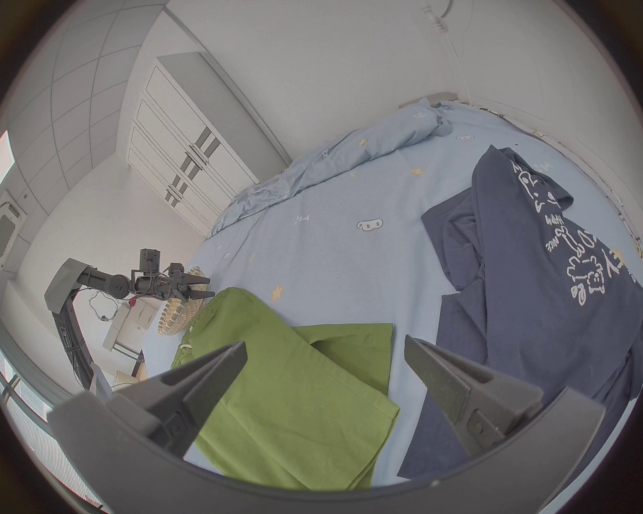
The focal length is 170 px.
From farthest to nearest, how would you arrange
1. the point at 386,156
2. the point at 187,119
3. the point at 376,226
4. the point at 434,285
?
the point at 187,119
the point at 386,156
the point at 376,226
the point at 434,285

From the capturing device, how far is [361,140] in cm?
53.9

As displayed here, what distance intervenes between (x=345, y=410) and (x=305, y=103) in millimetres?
1813

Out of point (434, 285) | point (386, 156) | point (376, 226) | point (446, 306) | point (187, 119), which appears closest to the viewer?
point (446, 306)

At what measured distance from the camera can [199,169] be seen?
1320 millimetres

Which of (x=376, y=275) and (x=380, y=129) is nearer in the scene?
(x=376, y=275)

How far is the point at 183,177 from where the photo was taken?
1.424m

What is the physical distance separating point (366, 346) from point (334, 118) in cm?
166.8

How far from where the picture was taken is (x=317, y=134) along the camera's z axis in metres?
1.388

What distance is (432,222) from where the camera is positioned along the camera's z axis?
0.247 metres

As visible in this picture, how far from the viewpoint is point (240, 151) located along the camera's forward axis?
3.948ft

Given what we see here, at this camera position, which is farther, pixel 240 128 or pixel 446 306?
pixel 240 128

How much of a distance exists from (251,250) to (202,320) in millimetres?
281

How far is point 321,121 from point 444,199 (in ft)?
4.955

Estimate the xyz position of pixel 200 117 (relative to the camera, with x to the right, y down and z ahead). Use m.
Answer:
(-0.922, -1.072, 0.934)

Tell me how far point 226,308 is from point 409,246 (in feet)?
1.228

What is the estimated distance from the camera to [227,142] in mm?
1096

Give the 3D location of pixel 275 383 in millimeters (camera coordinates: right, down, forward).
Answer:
(-62, 171, 199)

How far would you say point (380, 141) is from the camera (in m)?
0.497

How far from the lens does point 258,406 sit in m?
0.185

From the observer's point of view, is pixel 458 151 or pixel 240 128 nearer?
pixel 458 151

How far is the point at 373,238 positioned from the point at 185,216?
102.01 inches

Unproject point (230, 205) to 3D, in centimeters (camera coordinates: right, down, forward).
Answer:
(-70.0, -40.3, 121.8)
